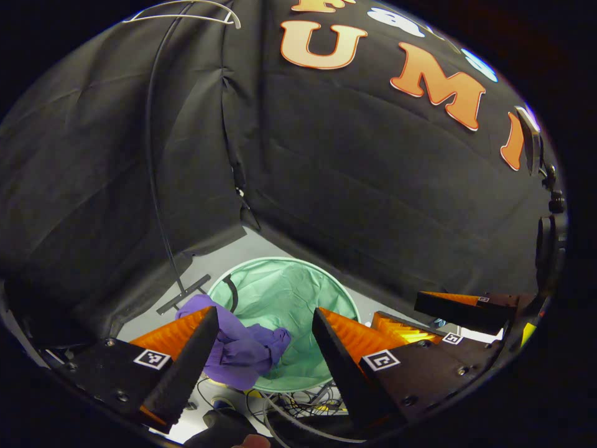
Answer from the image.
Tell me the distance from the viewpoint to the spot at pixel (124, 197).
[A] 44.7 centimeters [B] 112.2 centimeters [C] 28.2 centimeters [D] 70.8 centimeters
[A] 44.7 centimeters
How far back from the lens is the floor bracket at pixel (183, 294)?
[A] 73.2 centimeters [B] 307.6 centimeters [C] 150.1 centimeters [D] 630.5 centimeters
[A] 73.2 centimeters
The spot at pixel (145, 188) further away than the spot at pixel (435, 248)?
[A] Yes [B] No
[B] No
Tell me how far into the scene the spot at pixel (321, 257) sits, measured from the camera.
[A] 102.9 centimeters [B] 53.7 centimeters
[A] 102.9 centimeters
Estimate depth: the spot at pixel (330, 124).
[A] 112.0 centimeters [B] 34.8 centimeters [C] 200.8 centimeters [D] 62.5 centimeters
[D] 62.5 centimeters
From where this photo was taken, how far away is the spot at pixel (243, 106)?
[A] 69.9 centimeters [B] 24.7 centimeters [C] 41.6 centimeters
[A] 69.9 centimeters
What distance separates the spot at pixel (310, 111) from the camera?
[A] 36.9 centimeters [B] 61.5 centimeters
[B] 61.5 centimeters
